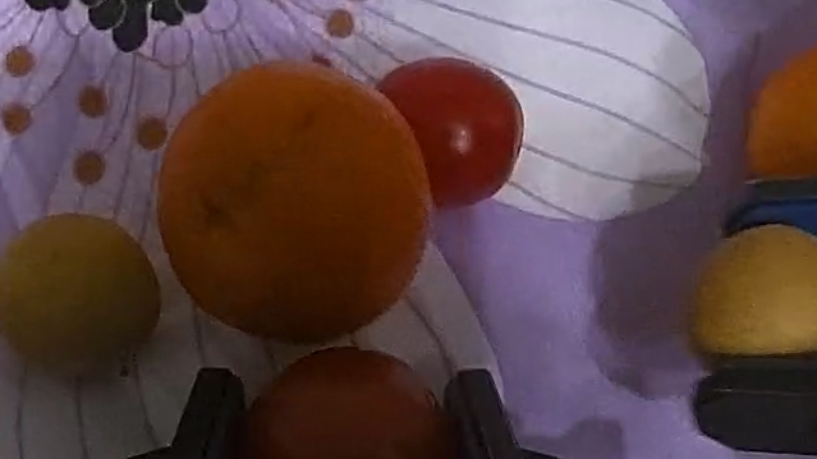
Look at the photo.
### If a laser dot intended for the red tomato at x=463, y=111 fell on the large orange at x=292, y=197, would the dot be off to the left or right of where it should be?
Left

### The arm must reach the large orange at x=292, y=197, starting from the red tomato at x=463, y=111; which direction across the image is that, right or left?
Left

